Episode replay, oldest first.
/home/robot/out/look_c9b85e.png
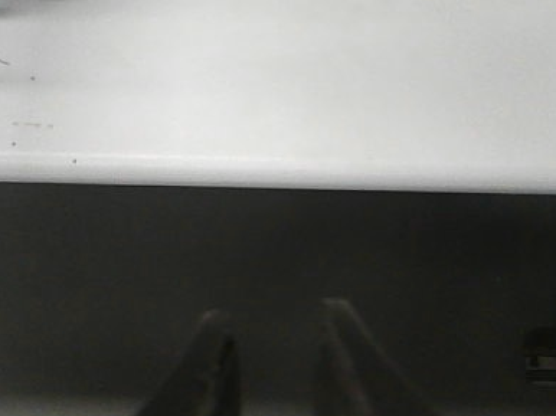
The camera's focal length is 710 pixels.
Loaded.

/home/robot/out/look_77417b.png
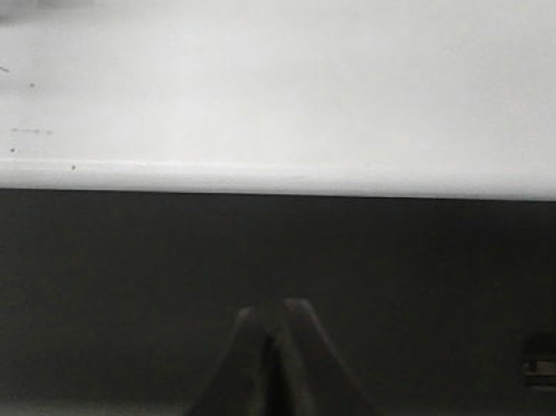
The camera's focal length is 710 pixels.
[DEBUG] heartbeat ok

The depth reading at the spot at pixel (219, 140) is 35.9 cm.
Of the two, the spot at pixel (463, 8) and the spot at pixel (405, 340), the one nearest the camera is the spot at pixel (463, 8).
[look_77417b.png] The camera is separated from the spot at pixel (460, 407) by 104.3 cm.
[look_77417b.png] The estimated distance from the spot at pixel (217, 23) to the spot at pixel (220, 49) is 1.6 cm.
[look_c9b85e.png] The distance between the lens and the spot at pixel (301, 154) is 35.5 cm.
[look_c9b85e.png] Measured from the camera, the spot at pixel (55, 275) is 108.1 cm away.
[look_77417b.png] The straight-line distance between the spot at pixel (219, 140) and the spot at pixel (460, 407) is 80.9 cm.
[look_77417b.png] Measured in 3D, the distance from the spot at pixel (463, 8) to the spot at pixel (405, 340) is 75.1 cm.
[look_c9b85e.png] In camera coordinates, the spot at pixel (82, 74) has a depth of 36.7 cm.
